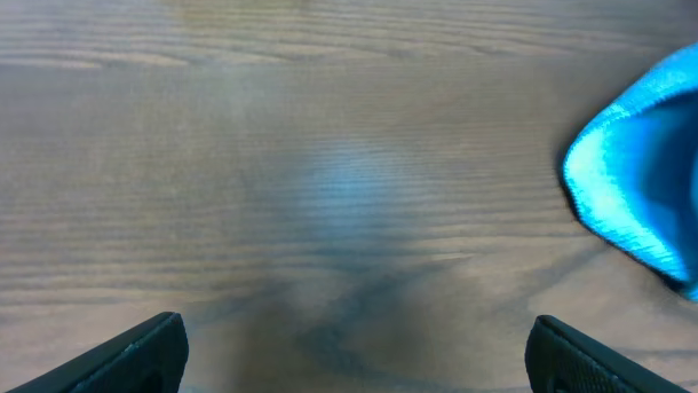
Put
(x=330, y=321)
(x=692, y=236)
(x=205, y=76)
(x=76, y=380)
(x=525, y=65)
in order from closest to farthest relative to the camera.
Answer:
(x=76, y=380) → (x=330, y=321) → (x=692, y=236) → (x=205, y=76) → (x=525, y=65)

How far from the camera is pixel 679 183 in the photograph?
0.230 m

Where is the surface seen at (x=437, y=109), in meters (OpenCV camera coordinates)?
(0.068, -0.067, 0.285)

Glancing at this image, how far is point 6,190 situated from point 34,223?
0.031 metres

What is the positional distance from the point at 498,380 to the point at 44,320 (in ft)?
0.759

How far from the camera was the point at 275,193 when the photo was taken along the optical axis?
23.4cm

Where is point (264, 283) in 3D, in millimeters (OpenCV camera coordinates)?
(-46, 48, 203)

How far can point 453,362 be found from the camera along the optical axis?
191mm

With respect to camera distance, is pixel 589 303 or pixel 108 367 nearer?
pixel 108 367

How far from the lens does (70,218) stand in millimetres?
212

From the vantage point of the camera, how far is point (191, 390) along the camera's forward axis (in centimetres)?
17.4

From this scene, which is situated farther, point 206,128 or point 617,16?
point 617,16

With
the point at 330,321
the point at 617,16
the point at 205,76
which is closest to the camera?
the point at 330,321

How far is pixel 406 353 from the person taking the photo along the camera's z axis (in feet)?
0.627

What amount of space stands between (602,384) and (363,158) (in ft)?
0.658

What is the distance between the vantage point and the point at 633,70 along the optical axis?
335 millimetres

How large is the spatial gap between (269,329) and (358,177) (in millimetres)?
109

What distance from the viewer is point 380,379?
184 mm

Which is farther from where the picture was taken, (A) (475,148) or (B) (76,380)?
(A) (475,148)

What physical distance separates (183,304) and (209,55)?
195 mm

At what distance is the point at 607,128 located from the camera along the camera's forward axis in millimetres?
245

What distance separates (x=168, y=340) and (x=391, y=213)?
0.535 ft

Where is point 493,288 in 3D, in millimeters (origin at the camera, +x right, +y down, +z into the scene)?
(84, 53, 214)
